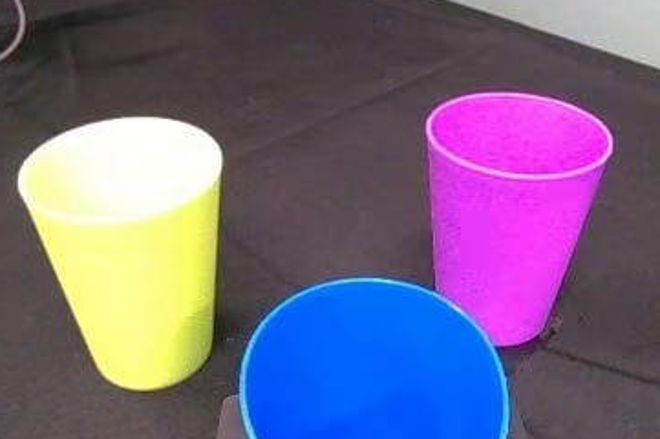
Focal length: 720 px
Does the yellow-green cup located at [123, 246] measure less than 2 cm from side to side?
No.
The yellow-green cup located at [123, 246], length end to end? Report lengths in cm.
9.4 cm end to end.
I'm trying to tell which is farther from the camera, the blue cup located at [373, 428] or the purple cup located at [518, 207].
The purple cup is the more distant one.
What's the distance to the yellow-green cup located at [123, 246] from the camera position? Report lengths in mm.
That's 209 mm.
